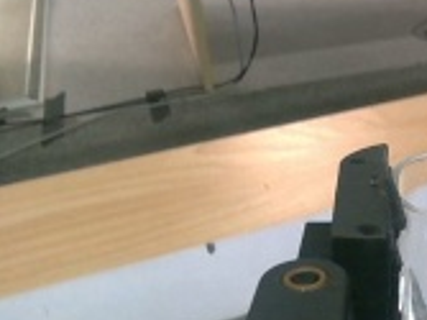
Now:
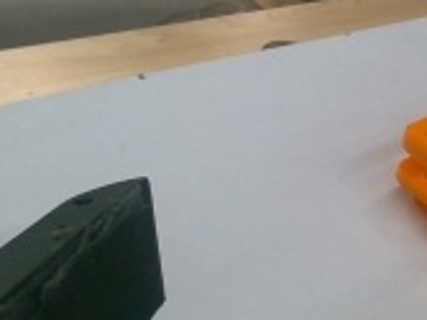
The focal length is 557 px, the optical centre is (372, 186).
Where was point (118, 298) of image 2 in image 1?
on the gripper
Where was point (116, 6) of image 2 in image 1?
[377, 9]
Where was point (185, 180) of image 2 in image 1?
out of view
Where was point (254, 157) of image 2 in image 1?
out of view
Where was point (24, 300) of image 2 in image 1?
on the gripper
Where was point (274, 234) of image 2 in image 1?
out of view
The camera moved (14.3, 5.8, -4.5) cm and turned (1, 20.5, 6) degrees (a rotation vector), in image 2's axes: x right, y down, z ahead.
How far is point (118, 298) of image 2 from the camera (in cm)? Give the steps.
Match in image 1: it moves with the camera, so can't triangulate
Depth by eye ≈ 7.6 cm
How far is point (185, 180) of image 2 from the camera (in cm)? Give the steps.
Match in image 1: out of view, so can't triangulate
Depth by eye ≈ 32.5 cm
